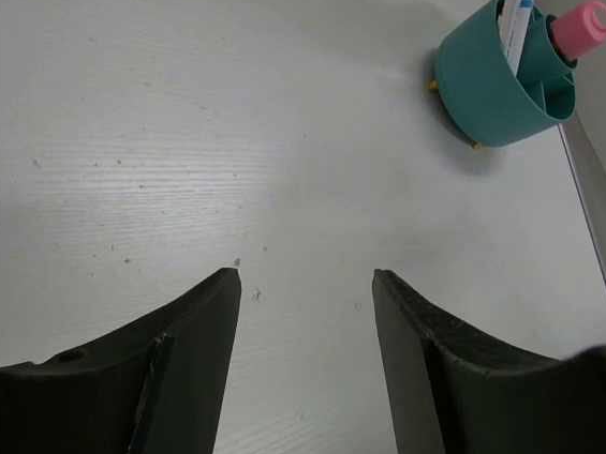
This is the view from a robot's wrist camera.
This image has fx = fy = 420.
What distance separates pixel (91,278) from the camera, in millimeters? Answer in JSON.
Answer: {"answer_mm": 241}
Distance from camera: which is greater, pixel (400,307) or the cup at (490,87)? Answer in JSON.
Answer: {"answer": "cup at (490,87)"}
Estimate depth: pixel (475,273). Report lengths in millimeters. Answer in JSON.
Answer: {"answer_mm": 428}
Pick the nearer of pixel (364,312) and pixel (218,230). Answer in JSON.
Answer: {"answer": "pixel (218,230)"}
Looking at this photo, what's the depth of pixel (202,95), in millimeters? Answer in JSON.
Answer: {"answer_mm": 309}
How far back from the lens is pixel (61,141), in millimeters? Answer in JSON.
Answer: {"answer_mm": 251}
